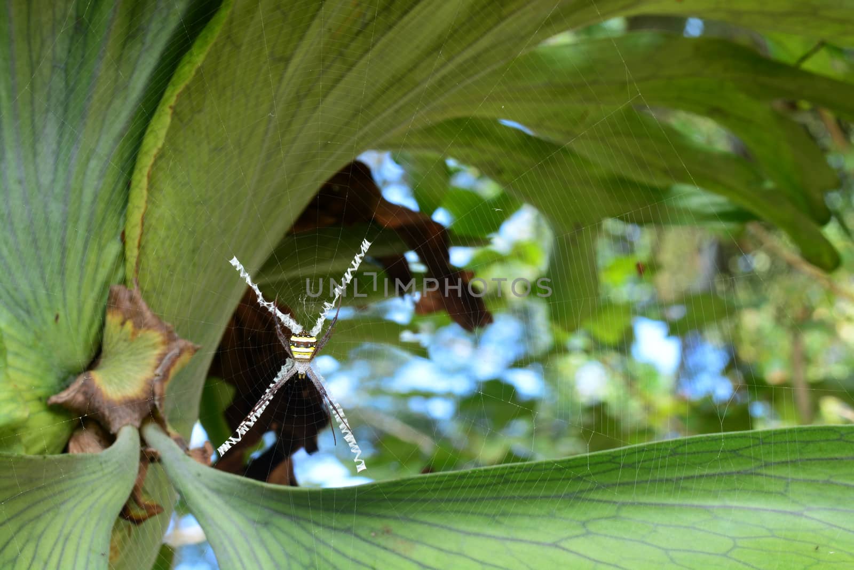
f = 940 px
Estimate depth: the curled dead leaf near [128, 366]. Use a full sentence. The range from the camera to the curled dead leaf near [128, 366] is 284 mm.
